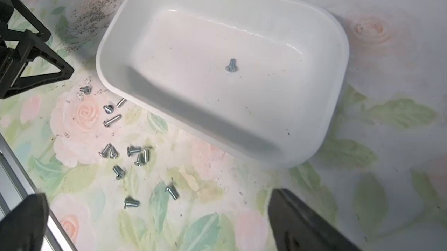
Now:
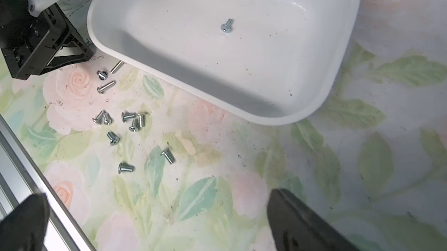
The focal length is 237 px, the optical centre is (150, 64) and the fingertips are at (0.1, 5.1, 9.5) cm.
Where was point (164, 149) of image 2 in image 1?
[168, 185]
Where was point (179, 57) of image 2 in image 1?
[182, 93]
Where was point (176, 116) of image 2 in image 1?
[180, 151]
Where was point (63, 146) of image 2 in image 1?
[69, 179]
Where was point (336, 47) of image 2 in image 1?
[330, 91]
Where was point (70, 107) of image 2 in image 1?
[76, 139]
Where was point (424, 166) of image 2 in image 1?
[416, 207]
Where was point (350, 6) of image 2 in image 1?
[340, 55]
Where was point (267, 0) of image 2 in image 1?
[265, 41]
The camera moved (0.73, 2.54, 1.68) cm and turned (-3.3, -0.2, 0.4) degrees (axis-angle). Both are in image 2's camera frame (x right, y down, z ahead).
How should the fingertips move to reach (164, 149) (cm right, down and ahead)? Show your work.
Same point in image 1: (168, 185)
Lens distortion: small, but non-square pixels can throw off triangulation
Depth by eye ≈ 26.4 cm
Right of the camera ≈ 1.6 cm
Down from the camera ≈ 8.8 cm
From the fingertips = (right, down, depth) − fingertips = (1.6, 8.8, 26.4) − (0.1, 5.1, 9.5) = (1.5, 3.7, 16.9) cm
Between the fingers? no
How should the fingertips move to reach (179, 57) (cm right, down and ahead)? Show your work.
Same point in image 1: (182, 93)
Lens distortion: small, but non-square pixels can throw off triangulation
Depth by eye ≈ 29.5 cm
Right of the camera = (x − centre x) × depth / focal length = (179 − 150) × 29.5 / 237 = 3.6 cm
Down from the camera = (y − centre y) × depth / focal length = (57 − 64) × 29.5 / 237 = -0.9 cm
From the fingertips = (right, down, depth) − fingertips = (3.6, -0.9, 29.5) − (0.1, 5.1, 9.5) = (3.5, -6.0, 20.0) cm
Between the fingers? no
